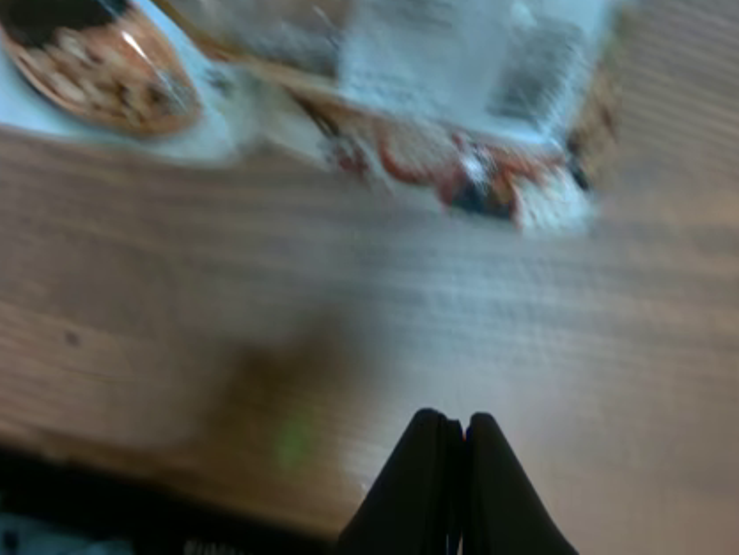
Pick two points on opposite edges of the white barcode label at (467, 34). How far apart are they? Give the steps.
Actual span ≈ 4.9 cm
Edges: (357, 3), (591, 69)
Apparent span = sqrt((591 - 357)^2 + (69 - 3)^2) = 243 px
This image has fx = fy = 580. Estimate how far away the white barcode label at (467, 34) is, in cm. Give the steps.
Distance = focal length * actual span / apparent span = 580 * 4.9 / 243 = 11.7 cm
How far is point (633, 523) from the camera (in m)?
0.23
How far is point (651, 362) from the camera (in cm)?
19.3
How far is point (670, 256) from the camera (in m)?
0.17
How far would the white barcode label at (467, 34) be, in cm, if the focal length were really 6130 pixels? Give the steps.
Distance = focal length * actual span / apparent span = 6130 * 4.9 / 243 = 123.6 cm
